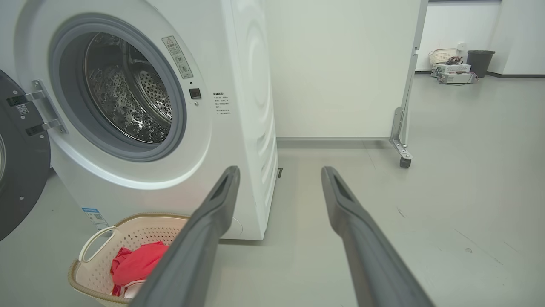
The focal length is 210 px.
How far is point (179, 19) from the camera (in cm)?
36.7
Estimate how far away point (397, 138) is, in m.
1.09
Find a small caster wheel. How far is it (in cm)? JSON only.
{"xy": [403, 162], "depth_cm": 96.4}
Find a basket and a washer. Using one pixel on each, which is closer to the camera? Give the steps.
Basket: at (440, 56), depth ≈ 287.2 cm
Washer: at (141, 73), depth ≈ 80.8 cm
Comparison: 80.8 < 287.2
Closer: washer
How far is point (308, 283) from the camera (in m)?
0.56
